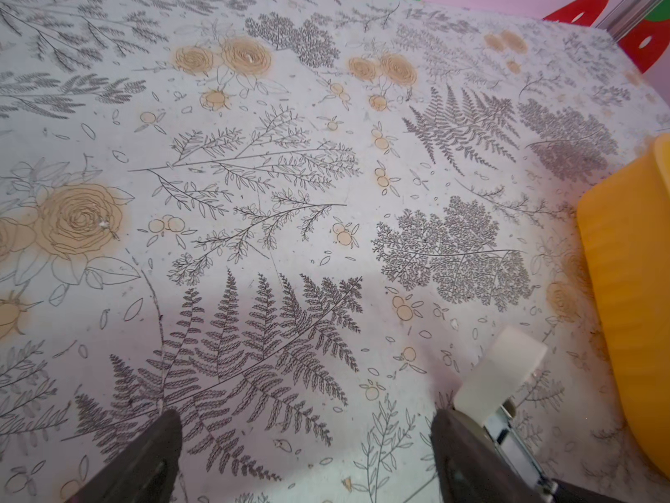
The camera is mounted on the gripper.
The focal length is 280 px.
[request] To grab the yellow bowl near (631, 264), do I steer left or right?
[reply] right
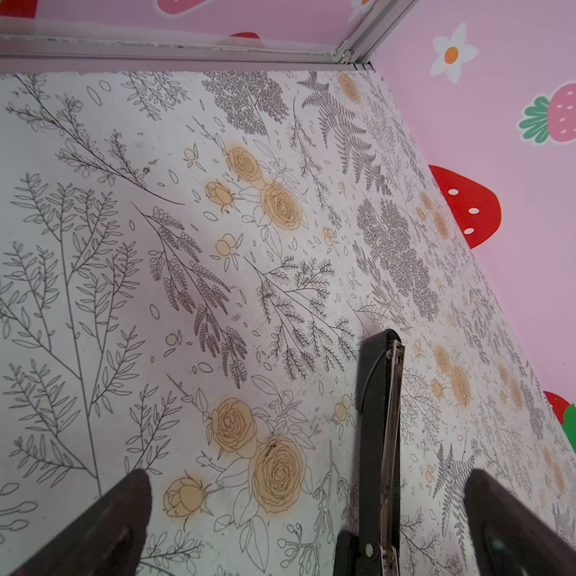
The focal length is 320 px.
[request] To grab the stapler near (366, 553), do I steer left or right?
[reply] right
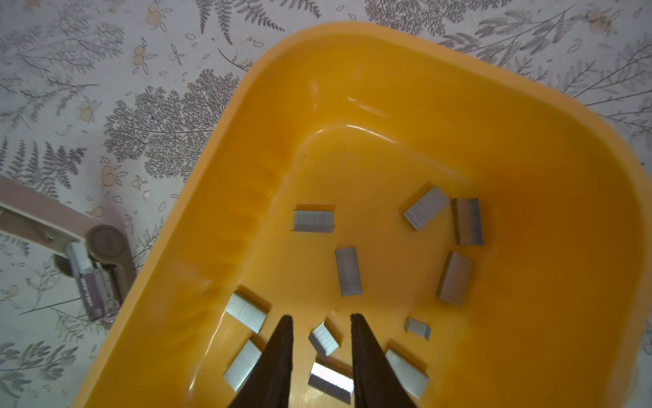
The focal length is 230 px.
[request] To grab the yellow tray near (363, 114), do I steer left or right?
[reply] right
